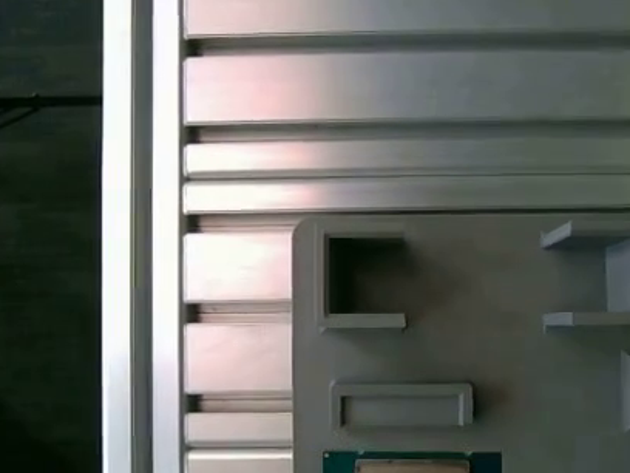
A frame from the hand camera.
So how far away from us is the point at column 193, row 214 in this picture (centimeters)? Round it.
28 centimeters
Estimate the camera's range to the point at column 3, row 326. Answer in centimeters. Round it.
116 centimeters
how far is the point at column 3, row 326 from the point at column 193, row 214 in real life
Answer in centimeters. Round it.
103 centimeters
